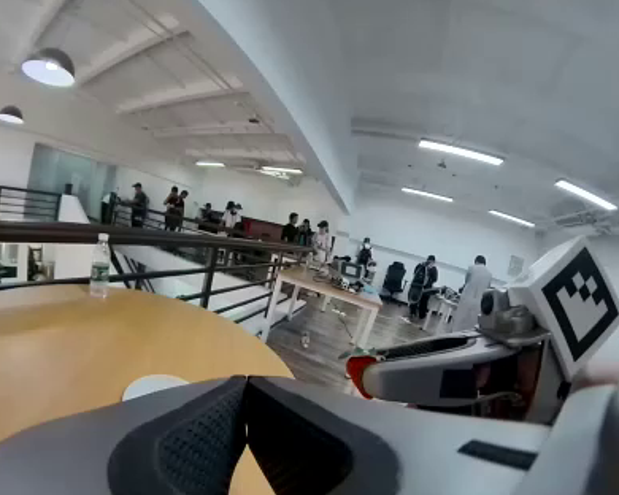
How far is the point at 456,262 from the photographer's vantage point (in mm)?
6196

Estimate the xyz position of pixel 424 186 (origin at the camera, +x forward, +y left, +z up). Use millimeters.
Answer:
(6209, -3028, 1569)

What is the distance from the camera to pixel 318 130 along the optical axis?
112.31 inches

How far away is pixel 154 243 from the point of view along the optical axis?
1026 mm

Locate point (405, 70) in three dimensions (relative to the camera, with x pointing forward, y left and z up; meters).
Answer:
(2.865, -1.398, 2.332)

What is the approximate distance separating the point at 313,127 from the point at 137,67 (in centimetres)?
376.2

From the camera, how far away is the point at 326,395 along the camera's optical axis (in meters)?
0.083

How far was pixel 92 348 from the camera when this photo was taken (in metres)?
0.389

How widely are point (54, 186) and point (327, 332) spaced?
706.8cm

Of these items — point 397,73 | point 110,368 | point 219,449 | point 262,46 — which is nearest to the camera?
point 219,449

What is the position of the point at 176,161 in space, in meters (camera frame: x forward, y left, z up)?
(6.142, 3.798, 2.658)

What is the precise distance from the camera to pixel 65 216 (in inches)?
138.89

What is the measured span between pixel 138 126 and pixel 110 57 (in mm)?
3038

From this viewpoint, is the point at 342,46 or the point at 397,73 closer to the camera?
the point at 342,46

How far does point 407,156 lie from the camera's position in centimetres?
522.2

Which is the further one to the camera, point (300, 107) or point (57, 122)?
point (57, 122)

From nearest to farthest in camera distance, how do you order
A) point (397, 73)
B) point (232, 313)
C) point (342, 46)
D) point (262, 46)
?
point (262, 46)
point (232, 313)
point (342, 46)
point (397, 73)

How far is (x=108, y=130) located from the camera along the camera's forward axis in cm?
459.3

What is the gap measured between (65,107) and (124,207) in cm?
313.0

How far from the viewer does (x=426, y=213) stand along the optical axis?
6422mm

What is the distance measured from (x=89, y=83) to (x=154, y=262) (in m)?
4.587

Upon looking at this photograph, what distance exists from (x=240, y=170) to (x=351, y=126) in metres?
3.343
